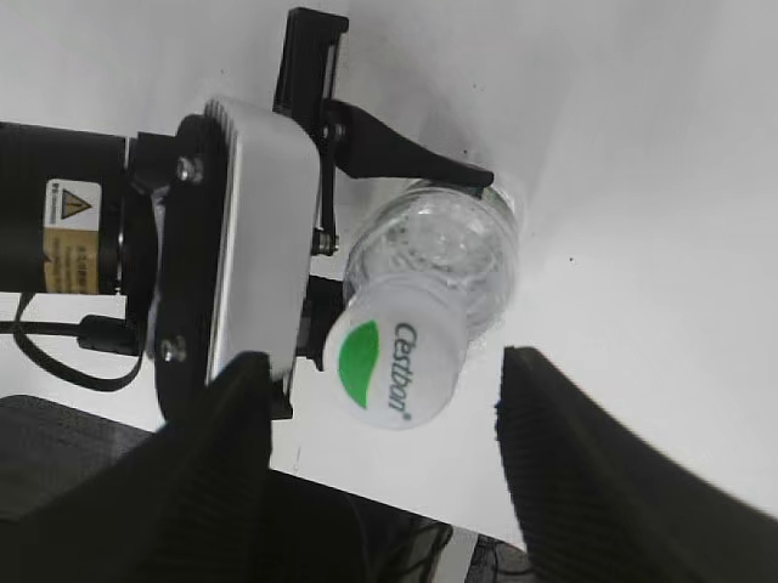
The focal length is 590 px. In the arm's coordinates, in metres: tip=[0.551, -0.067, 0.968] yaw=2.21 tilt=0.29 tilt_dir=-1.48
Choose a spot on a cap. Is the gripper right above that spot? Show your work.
Cap: at (392, 364)
Where the gripper would land: (399, 366)
Gap right in the picture ~ -0.002 m
Gap up in the picture ~ 0.000 m
Picture right, in the arm's axes = (cos(yaw), sin(yaw)) = (cos(2.21), sin(2.21)) = (-0.597, 0.803)
Picture up, in the arm's axes = (-sin(yaw), cos(yaw)) = (-0.803, -0.597)
Move = gap right * picture right + gap up * picture up = -0.002 * (-0.597, 0.803) + 0.000 * (-0.803, -0.597) = (0.001, -0.002) m
New position = tip + move = (0.551, -0.067) + (0.001, -0.002) = (0.552, -0.069) m
Length of the move = sqrt(0.001**2 + (-0.002)**2) = 0.002 m
Lined up (within 0.02 m)? 0.002 < 0.02, so yes
